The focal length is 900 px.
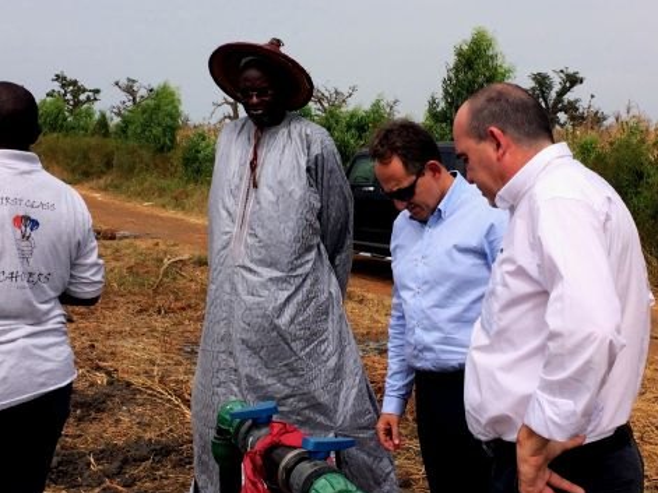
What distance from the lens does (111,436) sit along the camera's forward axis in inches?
184

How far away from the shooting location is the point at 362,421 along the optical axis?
3346 millimetres

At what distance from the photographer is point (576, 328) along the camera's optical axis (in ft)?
5.13

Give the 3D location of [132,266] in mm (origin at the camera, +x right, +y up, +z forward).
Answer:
(-2103, -209, 9675)

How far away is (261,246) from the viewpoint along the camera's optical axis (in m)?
3.24

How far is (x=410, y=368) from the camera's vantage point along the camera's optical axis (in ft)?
9.38

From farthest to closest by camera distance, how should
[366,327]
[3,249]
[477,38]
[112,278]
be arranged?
1. [477,38]
2. [112,278]
3. [366,327]
4. [3,249]

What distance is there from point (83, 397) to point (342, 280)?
2.41m

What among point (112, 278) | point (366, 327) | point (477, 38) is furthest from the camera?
point (477, 38)

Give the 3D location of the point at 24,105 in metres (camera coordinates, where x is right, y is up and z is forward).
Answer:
(-0.80, 0.37, 2.40)

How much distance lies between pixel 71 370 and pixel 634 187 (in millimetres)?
9606

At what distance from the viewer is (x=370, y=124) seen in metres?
17.1

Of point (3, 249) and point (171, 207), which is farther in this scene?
point (171, 207)

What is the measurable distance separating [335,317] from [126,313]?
15.0 feet

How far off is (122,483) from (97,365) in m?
1.89

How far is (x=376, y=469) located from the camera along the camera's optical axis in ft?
11.1

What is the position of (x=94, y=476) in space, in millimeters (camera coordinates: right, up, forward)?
(-1075, -1056, 4151)

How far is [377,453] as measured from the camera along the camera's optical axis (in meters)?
3.39

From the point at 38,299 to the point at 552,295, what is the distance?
4.63 feet

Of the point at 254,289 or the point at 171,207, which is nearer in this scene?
the point at 254,289

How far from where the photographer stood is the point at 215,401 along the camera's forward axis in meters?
3.30

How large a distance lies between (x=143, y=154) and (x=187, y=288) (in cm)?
1382

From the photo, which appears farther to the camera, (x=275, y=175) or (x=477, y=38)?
(x=477, y=38)
